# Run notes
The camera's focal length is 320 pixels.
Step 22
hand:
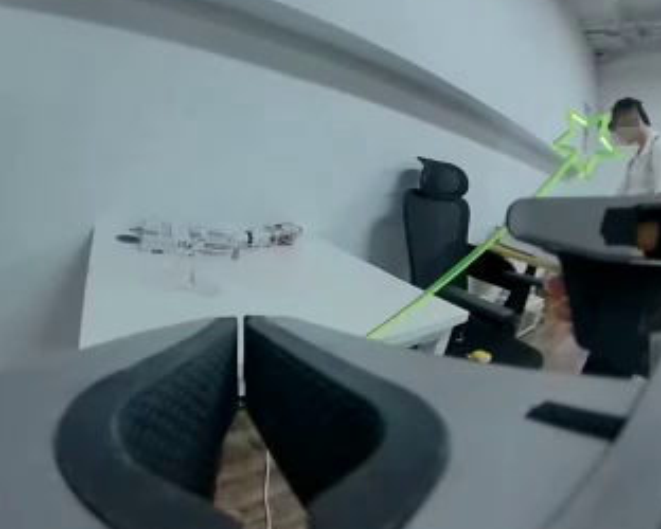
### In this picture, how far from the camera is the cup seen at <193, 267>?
27 in

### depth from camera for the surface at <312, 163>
44 in

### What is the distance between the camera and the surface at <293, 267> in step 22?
34 in

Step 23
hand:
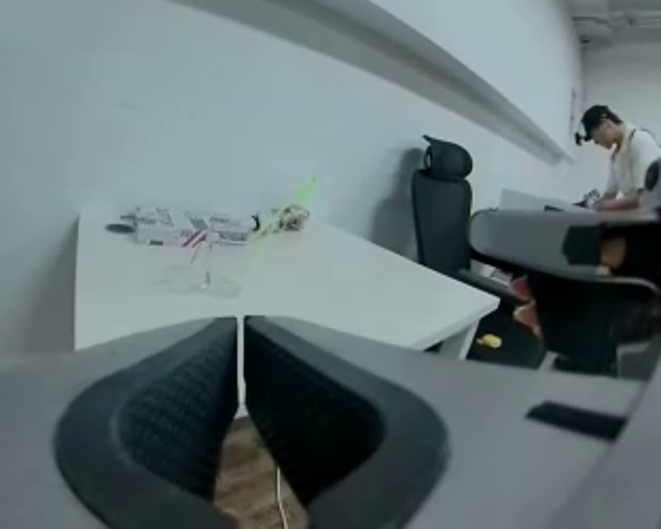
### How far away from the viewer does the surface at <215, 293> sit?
20 in

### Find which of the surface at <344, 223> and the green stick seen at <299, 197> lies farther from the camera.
the surface at <344, 223>

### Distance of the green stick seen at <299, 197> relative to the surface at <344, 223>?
10 in

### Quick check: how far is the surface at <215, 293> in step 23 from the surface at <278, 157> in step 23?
22 in

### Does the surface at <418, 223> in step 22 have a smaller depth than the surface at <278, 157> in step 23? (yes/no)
no

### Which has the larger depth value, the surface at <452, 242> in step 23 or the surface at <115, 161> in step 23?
the surface at <452, 242> in step 23

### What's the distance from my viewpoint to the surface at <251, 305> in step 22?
24 in

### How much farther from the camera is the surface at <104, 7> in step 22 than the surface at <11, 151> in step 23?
3 in

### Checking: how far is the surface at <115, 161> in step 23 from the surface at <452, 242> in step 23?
52 in

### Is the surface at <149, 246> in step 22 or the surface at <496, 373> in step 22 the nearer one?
the surface at <496, 373> in step 22

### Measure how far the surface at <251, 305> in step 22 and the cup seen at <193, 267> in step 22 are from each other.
8 in

